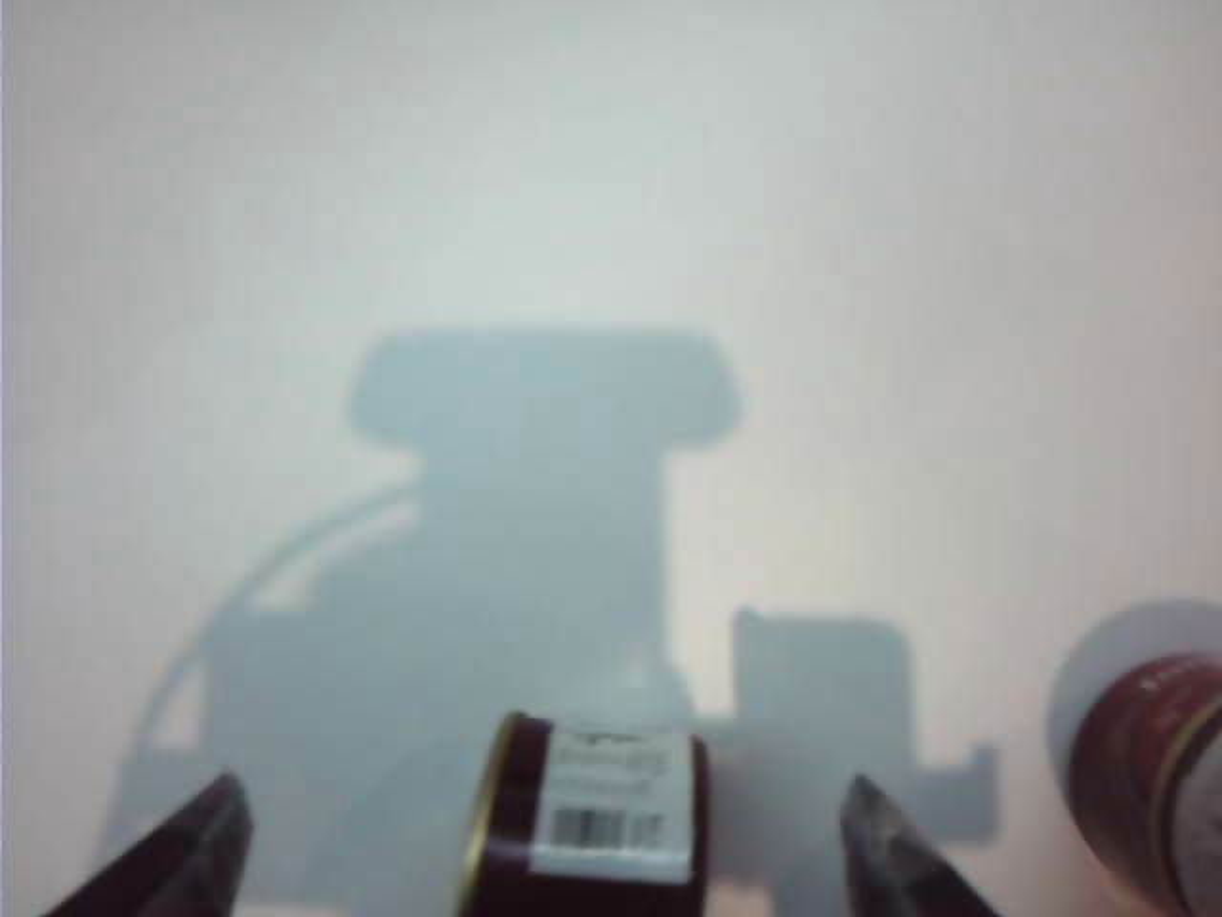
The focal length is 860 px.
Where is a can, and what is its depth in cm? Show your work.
Location: (592, 812)
Endpoints: (472, 814), (707, 814)
Span in pixels = 707 - 472 = 235 px
Real span ~ 3.7 cm
Distance = focal length * real span / span in pixels = 860 * 3.7 / 235 = 13.5 cm
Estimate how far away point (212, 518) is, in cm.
19.5
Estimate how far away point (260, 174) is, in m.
0.203
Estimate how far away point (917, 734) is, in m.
0.183
